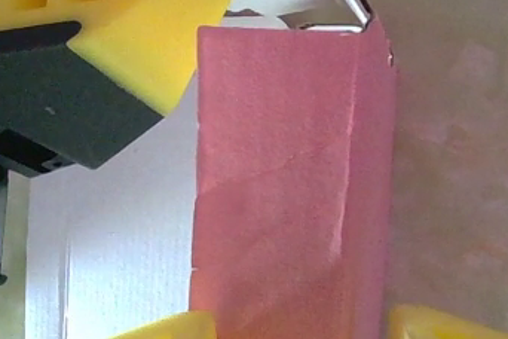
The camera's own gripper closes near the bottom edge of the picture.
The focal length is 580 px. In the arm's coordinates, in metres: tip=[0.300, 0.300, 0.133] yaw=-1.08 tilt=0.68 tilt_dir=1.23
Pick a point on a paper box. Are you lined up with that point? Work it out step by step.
Paper box: pixel (284, 165)
Where the gripper would land, going straight down: (301, 334)
Offset right in the picture ≈ 0.000 m
Offset up in the picture ≈ 0.027 m
Picture right, in the arm's axes = (cos(yaw), sin(yaw)) = (cos(-1.08), sin(-1.08)) = (0.471, -0.882)
Picture up, in the arm's axes = (-sin(yaw), cos(yaw)) = (0.882, 0.471)
Move = offset right × picture right + offset up × picture up = 0.000 × (0.471, -0.882) + 0.027 × (0.882, 0.471) = (0.024, 0.013) m
New position = tip + move = (0.300, 0.300) + (0.024, 0.013) = (0.324, 0.313) m
Distance to move = √(0.024² + 0.013²) = 0.027 m
Lined up (within 0.02 m)? 0.027 ≥ 0.02, so no
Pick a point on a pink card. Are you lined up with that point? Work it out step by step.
Pink card: pixel (294, 103)
Where the gripper would land, going straight down: (301, 334)
Offset right in the picture ≈ 0.003 m
Offset up in the picture ≈ 0.037 m
Picture right, in the arm's axes = (cos(yaw), sin(yaw)) = (cos(-1.08), sin(-1.08)) = (0.471, -0.882)
Picture up, in the arm's axes = (-sin(yaw), cos(yaw)) = (0.882, 0.471)
Move = offset right × picture right + offset up × picture up = 0.003 × (0.471, -0.882) + 0.037 × (0.882, 0.471) = (0.034, 0.015) m
New position = tip + move = (0.300, 0.300) + (0.034, 0.015) = (0.334, 0.315) m
Distance to move = √(0.034² + 0.015²) = 0.037 m
Lined up (within 0.02 m)? 0.037 ≥ 0.02, so no
